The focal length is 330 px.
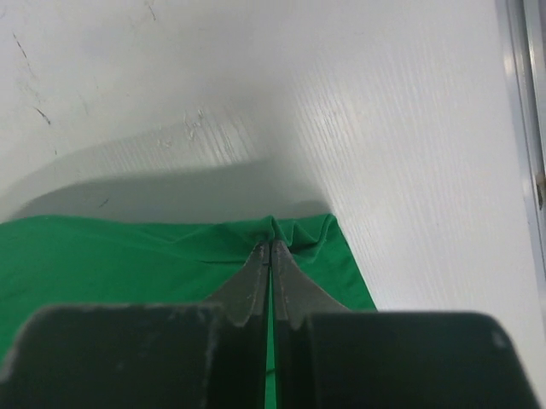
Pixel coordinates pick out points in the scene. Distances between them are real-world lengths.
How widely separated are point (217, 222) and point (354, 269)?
0.109 m

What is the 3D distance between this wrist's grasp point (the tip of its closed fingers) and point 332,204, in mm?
101

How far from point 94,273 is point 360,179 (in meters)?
0.208

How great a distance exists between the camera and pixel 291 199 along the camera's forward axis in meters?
0.237

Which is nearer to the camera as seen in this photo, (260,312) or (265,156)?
(260,312)

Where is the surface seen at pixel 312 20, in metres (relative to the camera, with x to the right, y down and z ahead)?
(0.024, -0.121, 0.205)

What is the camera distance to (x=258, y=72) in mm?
213

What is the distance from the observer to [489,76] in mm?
216

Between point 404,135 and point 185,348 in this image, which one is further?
point 404,135

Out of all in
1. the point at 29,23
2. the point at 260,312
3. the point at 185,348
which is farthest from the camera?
the point at 29,23

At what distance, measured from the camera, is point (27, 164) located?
232 millimetres

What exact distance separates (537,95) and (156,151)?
0.265 m

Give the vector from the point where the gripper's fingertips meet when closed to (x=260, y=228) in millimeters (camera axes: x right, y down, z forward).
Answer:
(-8, -6, 73)

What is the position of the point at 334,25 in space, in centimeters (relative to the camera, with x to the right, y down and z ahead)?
(3.8, -11.8, 20.6)

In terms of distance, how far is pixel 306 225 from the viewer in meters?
0.235

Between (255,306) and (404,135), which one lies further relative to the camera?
(404,135)

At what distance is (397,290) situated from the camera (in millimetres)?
258

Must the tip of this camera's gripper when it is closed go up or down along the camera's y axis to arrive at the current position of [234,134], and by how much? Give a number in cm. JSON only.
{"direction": "up", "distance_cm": 7.0}

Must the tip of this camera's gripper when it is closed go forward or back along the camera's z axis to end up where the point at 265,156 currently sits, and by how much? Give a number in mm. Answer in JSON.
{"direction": "forward", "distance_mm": 79}

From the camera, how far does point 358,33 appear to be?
207 mm

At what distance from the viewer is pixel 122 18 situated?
0.672 ft

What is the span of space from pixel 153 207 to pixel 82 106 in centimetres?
8.2

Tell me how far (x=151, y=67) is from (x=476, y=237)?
0.857 ft

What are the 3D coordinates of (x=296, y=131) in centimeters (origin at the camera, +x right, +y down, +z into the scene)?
(1.5, -5.4, 22.4)

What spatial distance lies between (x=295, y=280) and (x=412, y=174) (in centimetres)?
17.0

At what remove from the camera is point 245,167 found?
0.231 m

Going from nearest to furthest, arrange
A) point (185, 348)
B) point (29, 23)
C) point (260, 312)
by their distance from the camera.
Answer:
1. point (185, 348)
2. point (260, 312)
3. point (29, 23)
